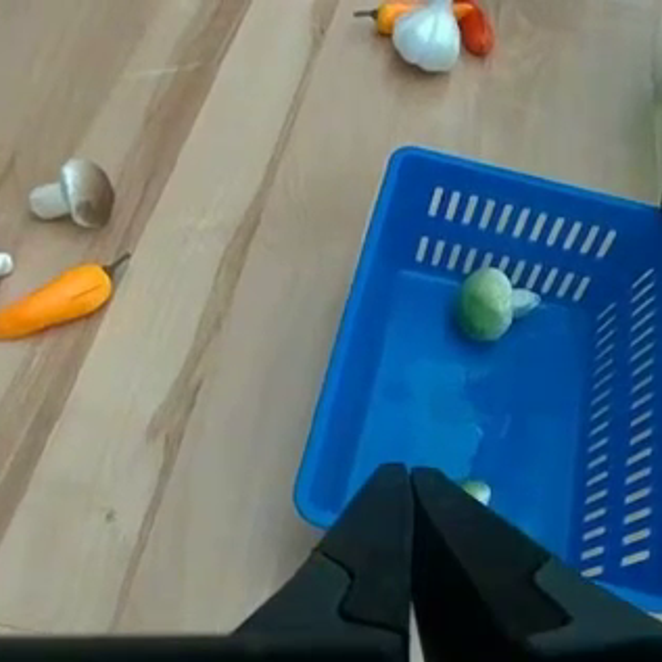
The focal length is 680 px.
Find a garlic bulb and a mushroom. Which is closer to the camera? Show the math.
Garlic bulb: pixel (424, 38), depth ≈ 35.1 cm
Mushroom: pixel (78, 197), depth ≈ 27.9 cm
Depths: 27.9 < 35.1
Closer to the camera: mushroom
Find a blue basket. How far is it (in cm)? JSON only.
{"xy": [541, 414], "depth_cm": 27.3}
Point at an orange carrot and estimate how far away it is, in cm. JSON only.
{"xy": [74, 295], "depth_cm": 26.8}
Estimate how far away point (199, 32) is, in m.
0.36
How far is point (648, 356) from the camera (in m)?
0.24
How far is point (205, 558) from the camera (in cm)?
23.6
